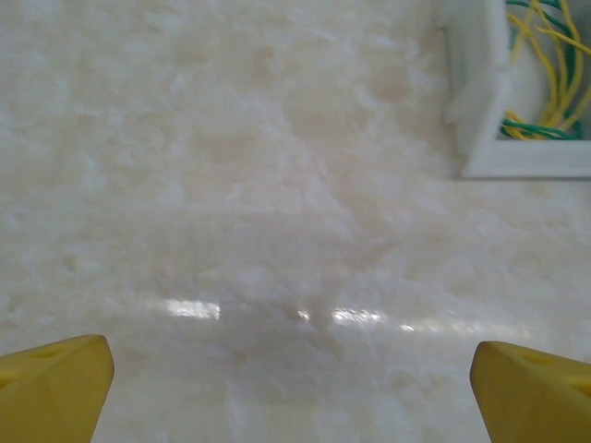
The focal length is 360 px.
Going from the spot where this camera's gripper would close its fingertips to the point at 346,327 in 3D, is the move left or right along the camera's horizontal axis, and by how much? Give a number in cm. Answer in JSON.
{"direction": "right", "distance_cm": 4.3}

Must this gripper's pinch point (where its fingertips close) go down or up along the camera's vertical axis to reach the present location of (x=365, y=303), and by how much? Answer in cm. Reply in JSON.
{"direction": "down", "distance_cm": 2.6}

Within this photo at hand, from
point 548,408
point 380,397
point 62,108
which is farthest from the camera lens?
point 62,108

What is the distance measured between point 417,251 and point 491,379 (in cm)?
20.8

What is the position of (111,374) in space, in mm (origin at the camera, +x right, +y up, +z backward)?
(-48, -40, -97)

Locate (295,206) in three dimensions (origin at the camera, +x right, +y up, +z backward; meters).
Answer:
(0.005, 0.014, -0.289)

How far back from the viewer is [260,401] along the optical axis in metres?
0.265

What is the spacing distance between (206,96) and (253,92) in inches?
1.54

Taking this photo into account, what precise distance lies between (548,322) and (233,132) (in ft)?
0.960

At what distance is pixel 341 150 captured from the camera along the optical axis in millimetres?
298

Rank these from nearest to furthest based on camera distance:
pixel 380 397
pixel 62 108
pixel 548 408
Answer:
pixel 548 408, pixel 380 397, pixel 62 108

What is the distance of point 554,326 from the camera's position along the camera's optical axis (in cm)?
28.2

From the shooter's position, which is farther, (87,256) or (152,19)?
(152,19)

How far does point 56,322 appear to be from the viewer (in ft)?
0.878

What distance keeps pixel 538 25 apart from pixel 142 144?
0.344 metres

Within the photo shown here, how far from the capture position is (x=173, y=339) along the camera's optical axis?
0.269m

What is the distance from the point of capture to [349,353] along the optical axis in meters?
0.273

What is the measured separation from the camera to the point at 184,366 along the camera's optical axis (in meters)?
0.266

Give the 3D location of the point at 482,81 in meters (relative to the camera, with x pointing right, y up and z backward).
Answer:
(0.134, 0.099, -0.249)

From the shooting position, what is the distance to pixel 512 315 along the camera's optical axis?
282mm

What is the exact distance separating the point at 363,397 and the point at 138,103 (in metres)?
0.291

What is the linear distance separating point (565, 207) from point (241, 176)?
269 mm

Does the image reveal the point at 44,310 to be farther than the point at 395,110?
No

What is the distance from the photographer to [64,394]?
77mm

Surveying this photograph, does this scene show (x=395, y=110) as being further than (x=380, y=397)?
Yes

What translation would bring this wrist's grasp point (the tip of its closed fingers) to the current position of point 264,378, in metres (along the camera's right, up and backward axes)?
(-0.019, -0.080, -0.174)

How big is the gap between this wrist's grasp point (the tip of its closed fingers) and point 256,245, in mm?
192
